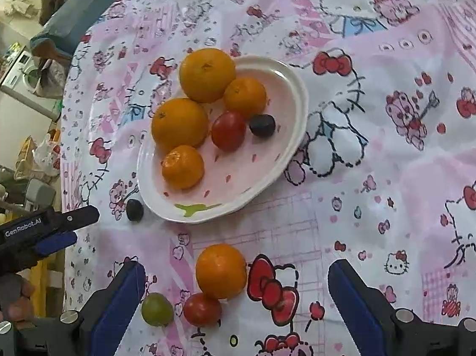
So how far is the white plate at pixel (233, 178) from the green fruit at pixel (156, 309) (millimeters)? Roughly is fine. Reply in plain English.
Close to 143 millimetres.
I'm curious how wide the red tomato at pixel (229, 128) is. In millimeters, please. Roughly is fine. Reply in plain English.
Roughly 33 millimetres.
